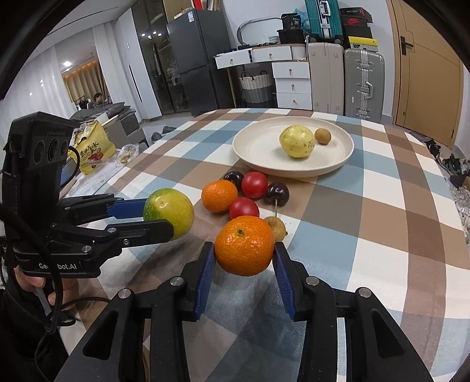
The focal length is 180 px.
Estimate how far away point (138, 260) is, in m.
0.180
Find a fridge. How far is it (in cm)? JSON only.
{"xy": [199, 78], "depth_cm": 165.8}
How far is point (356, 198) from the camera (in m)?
0.189
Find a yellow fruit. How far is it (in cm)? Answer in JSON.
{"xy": [296, 140], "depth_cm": 22.6}
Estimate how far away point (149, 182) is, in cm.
29.9
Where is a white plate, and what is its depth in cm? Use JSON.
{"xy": [257, 145], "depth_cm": 30.8}
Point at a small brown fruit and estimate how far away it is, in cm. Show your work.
Pixel: (278, 224)
Edge pixels: (271, 216), (283, 239)
Apparent span = sqrt((283 - 271)^2 + (239 - 216)^2) = 26 px
Actual span: about 2.3 cm
Distance = focal length * actual span / apparent span = 180 * 2.3 / 26 = 15.9 cm
